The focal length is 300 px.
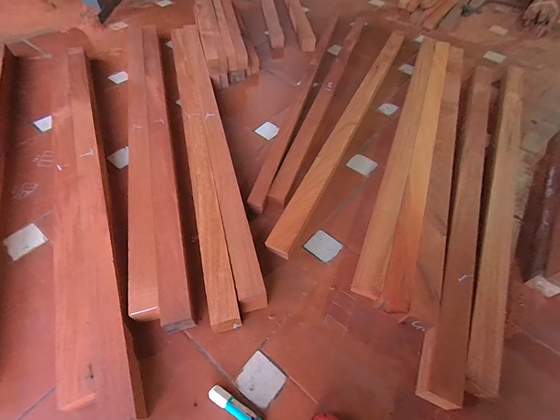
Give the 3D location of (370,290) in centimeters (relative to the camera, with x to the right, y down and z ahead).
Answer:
(18.1, 16.1, 59.5)

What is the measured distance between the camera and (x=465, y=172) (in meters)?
0.783

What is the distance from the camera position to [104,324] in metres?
0.531

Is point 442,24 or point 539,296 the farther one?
point 442,24

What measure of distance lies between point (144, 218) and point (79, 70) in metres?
0.701

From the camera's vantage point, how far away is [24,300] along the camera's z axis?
1.971 feet

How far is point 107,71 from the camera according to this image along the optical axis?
110.2cm

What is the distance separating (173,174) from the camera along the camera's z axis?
74.5cm

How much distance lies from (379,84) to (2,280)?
3.870 ft

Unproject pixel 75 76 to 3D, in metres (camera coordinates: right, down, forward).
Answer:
(-0.675, -0.439, 0.976)

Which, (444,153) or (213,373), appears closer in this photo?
(213,373)

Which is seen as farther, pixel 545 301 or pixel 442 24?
pixel 442 24

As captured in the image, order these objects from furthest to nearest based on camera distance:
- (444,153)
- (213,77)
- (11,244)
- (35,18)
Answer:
(35,18) → (213,77) → (444,153) → (11,244)

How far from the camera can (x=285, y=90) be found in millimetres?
1054

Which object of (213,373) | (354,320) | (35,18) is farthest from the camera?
(35,18)

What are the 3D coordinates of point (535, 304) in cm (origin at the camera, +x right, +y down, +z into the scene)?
(55.2, 20.4, 64.1)

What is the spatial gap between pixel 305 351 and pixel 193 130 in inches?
25.42

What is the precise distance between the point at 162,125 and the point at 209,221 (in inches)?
14.72

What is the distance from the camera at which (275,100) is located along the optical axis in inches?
40.44

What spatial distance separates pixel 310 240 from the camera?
0.703 meters

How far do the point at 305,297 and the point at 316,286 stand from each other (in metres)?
0.036

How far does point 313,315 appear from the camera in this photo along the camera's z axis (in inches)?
23.89

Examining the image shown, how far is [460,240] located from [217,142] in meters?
0.650
